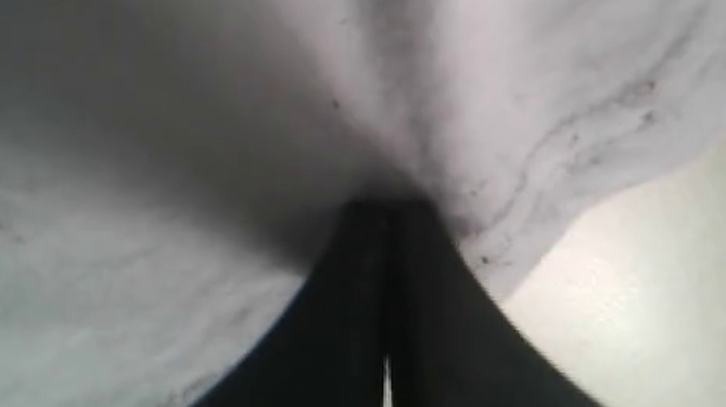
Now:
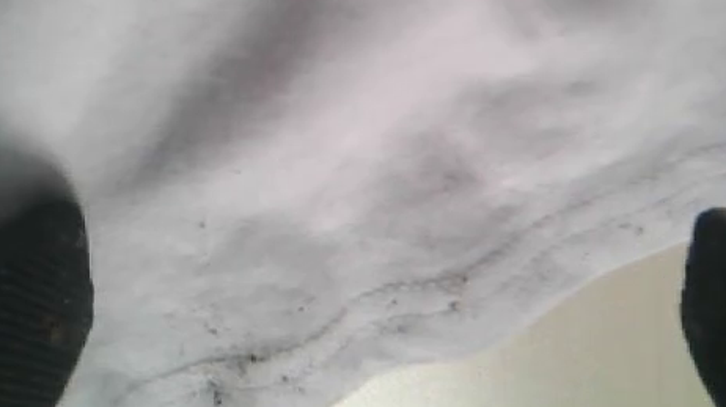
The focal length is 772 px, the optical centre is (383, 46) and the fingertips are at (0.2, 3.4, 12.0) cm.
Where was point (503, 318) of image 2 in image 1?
[715, 104]
